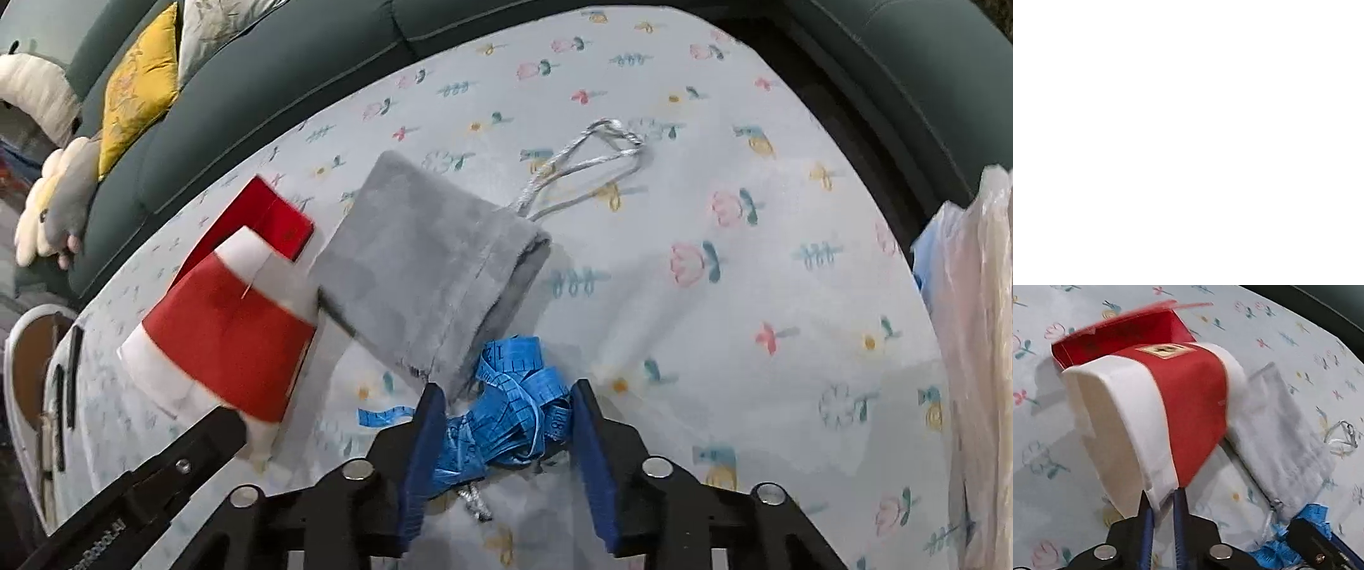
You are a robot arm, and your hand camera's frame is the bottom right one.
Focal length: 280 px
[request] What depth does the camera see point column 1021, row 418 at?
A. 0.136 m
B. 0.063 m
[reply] A
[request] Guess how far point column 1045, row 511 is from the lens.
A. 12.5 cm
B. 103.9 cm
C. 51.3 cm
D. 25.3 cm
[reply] A
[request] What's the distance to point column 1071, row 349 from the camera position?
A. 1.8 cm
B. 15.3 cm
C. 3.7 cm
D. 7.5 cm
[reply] B
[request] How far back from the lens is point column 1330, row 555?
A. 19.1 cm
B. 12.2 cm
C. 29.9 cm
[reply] B
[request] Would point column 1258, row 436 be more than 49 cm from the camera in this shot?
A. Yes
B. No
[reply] B
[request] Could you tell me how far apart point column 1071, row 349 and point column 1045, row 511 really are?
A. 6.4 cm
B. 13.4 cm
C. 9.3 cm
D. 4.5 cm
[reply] C
